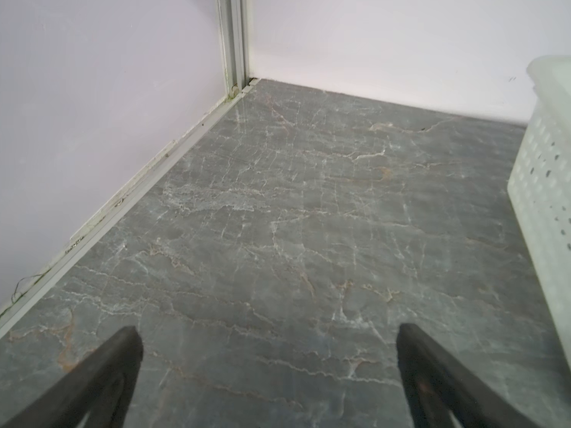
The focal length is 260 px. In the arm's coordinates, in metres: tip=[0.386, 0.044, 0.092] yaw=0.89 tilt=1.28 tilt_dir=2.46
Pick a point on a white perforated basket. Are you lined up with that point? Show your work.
White perforated basket: pixel (566, 208)
Where the gripper would land if it went straight down: (260, 399)
Offset right in the image ≈ 0.186 m
Offset up in the image ≈ 0.072 m
Image right, in the arm's axes = (cos(yaw), sin(yaw)) = (cos(0.89), sin(0.89)) = (0.629, 0.777)
Image up, in the arm's axes = (-sin(yaw), cos(yaw)) = (-0.777, 0.629)
Move = offset right × image right + offset up × image up = 0.186 × (0.629, 0.777) + 0.072 × (-0.777, 0.629) = (0.061, 0.190) m
New position = tip + move = (0.386, 0.044) + (0.061, 0.190) = (0.447, 0.234) m
Distance to move = √(0.061² + 0.190²) = 0.200 m
Lined up (within 0.02 m)? 0.200 ≥ 0.02, so no
